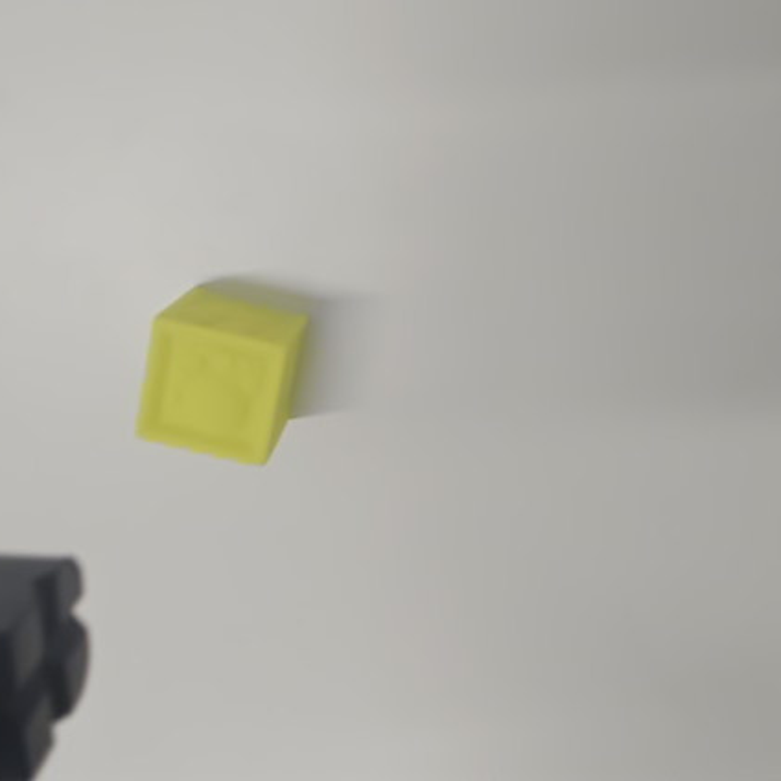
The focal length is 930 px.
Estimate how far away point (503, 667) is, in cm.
47.3
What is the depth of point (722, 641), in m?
0.47
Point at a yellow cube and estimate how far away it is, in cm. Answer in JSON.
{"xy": [220, 376], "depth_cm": 38.1}
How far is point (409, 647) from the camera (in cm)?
47.1
